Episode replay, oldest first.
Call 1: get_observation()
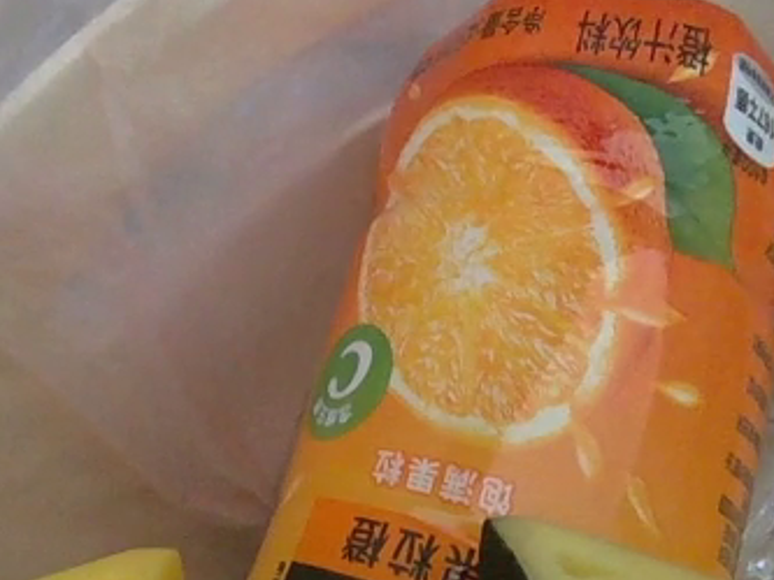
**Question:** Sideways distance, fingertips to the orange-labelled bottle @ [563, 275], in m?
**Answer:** Right: 0.028 m

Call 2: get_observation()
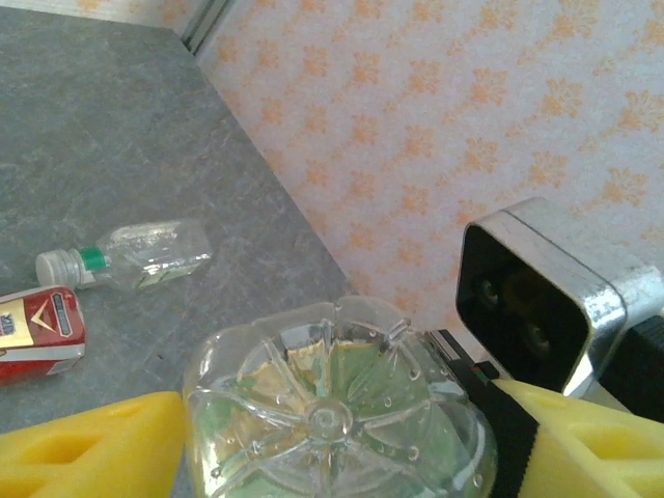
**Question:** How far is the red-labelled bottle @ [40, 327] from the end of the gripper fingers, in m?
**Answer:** 0.312 m

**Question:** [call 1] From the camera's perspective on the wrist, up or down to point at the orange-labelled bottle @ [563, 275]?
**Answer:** Up

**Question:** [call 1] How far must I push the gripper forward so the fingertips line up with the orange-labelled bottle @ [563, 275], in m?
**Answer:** 0.027 m

